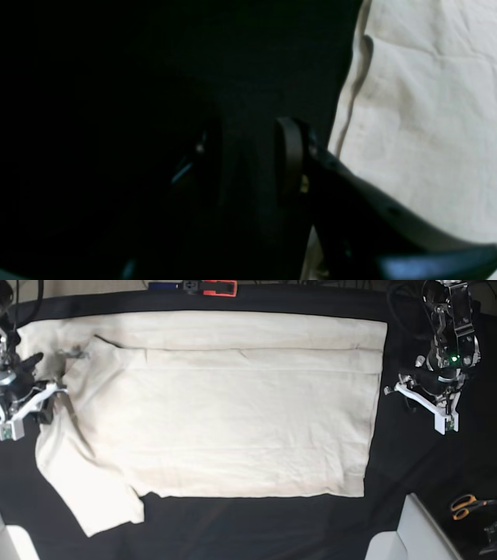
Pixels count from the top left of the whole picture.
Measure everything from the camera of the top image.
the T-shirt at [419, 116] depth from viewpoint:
16 cm
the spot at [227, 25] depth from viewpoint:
16 cm
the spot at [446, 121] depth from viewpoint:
16 cm
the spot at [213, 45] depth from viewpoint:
16 cm
